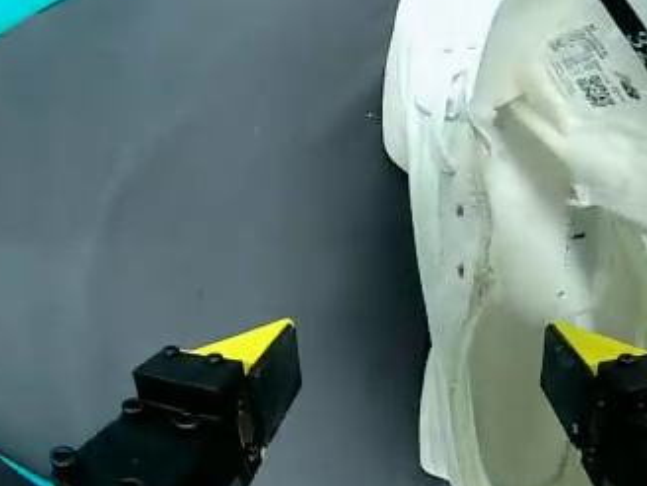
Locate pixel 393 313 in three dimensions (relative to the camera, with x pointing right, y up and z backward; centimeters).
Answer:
(3.4, -3.6, -20.6)

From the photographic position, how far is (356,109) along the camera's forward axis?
217 mm

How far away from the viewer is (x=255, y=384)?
8.8 cm

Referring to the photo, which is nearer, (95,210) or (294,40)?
(294,40)

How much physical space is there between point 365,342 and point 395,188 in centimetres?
8.0

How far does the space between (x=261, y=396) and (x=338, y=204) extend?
0.14 meters

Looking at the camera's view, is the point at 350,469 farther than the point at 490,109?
Yes

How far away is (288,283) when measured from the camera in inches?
8.62

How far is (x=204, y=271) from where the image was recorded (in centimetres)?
23.1

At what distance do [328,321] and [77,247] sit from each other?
0.597 ft

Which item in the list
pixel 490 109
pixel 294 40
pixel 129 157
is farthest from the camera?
pixel 129 157

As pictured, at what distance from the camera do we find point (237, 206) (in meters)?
0.23

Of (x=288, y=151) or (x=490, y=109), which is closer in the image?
(x=490, y=109)

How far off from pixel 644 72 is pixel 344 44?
18.6 centimetres

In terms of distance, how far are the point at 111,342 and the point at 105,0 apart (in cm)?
26.3

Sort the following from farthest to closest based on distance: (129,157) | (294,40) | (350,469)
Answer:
(129,157) > (294,40) > (350,469)

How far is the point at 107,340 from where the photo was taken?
0.803ft

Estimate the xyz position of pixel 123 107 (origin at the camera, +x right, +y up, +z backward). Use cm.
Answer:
(-14.3, 8.4, -25.5)

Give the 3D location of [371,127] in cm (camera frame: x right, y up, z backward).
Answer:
(2.5, 6.1, -21.5)

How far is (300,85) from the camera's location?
226 mm

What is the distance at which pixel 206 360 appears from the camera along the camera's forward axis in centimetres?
8.5

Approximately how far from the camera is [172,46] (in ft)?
0.82

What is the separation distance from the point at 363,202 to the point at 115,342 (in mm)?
184
